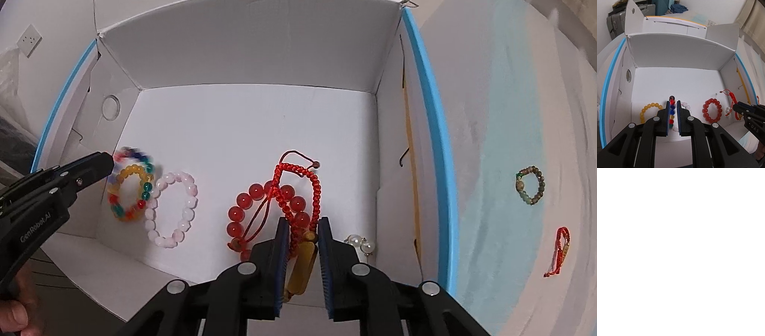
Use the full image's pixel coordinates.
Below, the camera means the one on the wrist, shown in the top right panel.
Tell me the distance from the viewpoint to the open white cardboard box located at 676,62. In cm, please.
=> 23.8cm
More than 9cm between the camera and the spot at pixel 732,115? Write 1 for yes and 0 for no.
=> 1
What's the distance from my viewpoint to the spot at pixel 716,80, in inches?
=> 11.2in
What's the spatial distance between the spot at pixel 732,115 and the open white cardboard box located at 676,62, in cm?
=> 27.6cm
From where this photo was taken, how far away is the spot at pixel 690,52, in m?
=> 0.211m
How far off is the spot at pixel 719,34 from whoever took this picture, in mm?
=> 280mm
